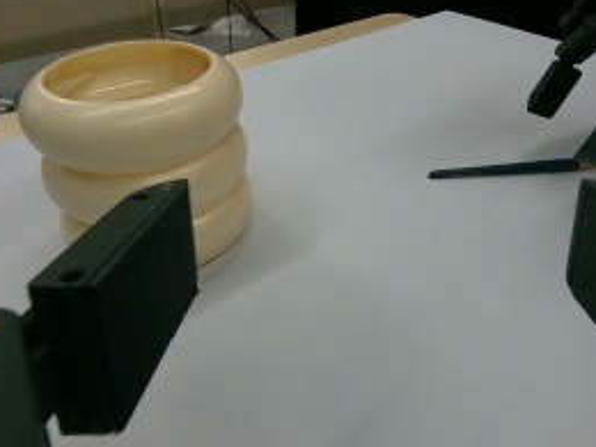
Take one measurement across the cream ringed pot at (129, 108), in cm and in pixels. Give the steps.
Real span ≈ 9.6 cm
Edge pixels: (42, 164), (245, 145)
Span in pixels = sqrt((245 - 42)^2 + (164 - 145)^2) = 204 px
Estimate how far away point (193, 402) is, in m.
0.202
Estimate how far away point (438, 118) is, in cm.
43.1
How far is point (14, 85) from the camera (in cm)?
197.4
